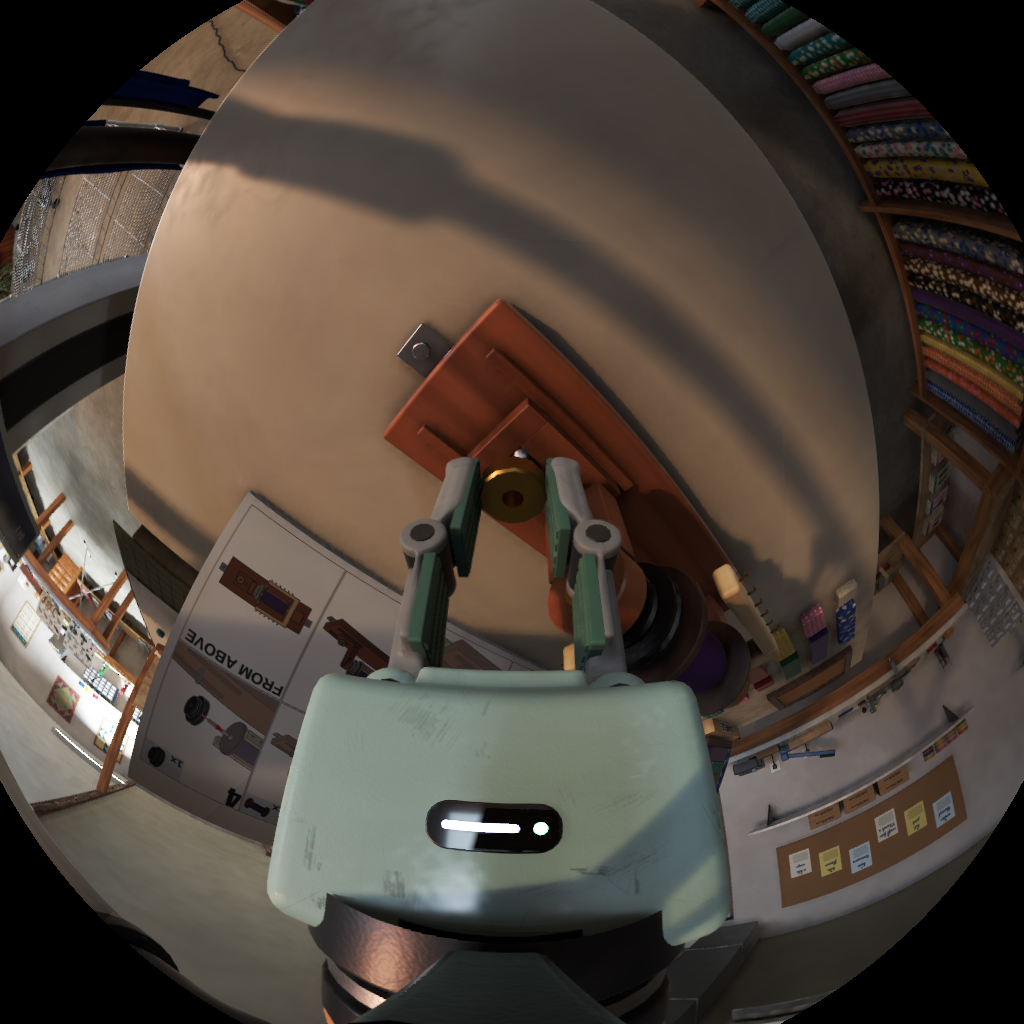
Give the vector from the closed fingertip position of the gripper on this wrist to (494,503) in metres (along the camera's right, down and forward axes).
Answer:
(-0.007, 0.000, 0.004)

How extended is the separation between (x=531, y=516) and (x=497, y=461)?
27 millimetres

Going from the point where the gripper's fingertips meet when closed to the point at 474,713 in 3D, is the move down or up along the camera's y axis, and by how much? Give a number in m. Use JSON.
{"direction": "down", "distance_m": 0.036}

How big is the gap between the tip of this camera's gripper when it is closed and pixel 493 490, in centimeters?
0.9

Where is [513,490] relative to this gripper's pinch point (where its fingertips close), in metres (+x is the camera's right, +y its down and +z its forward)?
(0.000, -0.006, 0.015)

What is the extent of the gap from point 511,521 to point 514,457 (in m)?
0.027

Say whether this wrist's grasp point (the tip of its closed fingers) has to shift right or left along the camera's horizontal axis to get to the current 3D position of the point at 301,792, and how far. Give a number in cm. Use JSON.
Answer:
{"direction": "left", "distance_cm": 3.3}

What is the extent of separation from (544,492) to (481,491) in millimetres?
25

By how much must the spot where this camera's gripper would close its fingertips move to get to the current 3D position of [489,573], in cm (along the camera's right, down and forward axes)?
(-1.9, 5.4, 14.8)

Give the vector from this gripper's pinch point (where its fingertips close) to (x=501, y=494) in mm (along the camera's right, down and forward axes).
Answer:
(-4, -3, 1)

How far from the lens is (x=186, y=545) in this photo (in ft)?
0.943

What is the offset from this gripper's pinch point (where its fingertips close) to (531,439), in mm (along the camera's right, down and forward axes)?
(10, -33, 35)

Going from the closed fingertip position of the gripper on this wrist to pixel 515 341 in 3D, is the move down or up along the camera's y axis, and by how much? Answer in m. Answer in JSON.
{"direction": "up", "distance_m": 0.077}

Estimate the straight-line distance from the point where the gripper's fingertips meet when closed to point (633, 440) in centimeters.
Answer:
8.9

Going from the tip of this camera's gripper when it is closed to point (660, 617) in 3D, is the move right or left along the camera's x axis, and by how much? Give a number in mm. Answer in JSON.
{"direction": "right", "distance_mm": 66}

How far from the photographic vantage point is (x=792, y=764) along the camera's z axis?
1.329 meters

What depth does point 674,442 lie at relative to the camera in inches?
8.07

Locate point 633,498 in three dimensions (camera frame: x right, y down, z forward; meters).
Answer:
(0.075, -0.008, 0.207)

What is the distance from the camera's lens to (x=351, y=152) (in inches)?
3.84

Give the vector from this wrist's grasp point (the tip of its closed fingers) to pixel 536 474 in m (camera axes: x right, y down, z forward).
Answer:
(0.009, -0.011, -0.002)
